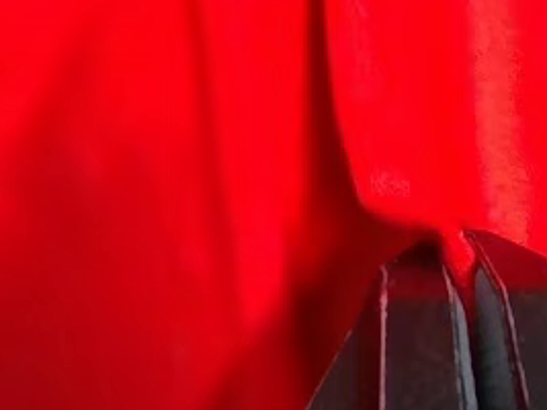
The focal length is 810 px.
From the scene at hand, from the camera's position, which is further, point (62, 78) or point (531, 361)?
point (62, 78)

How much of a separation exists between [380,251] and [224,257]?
1.8 centimetres

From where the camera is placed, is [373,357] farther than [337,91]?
No

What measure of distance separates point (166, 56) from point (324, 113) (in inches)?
0.82

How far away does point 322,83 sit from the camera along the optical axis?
10.0 centimetres

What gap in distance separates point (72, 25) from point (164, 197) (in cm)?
2.5

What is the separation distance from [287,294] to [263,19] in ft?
0.113

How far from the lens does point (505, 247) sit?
0.272 ft

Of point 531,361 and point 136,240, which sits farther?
point 136,240

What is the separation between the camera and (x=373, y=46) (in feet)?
0.325

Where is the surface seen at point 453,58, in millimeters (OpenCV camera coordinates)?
(23, -19, 100)

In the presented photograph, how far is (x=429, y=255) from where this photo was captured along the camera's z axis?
86 mm

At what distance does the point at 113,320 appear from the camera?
0.313 feet

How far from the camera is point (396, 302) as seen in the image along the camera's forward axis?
0.247 feet

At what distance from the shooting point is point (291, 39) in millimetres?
101

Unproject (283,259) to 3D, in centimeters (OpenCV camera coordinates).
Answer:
(0.1, 0.6, 9.6)

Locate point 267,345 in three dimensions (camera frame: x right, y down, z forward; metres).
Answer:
(0.000, 0.016, 0.094)

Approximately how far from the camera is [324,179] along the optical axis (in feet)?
0.322

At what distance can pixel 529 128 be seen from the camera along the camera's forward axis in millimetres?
100
